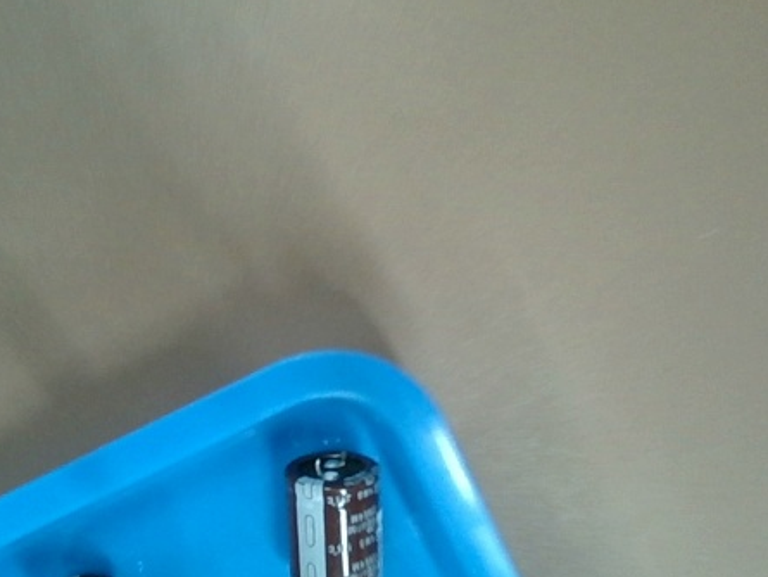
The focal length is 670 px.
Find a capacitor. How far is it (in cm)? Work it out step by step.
Location: (333, 486)
Endpoints: (293, 536), (381, 532)
Span in the image = √((381 − 293)² + (536 − 532)²) = 88 px
True span ≈ 2.8 cm
Distance = focal length × true span / span in the image = 670 × 2.8 / 88 = 21.3 cm
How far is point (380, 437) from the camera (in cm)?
21.3
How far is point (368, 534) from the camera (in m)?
0.208
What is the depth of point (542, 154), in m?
0.203
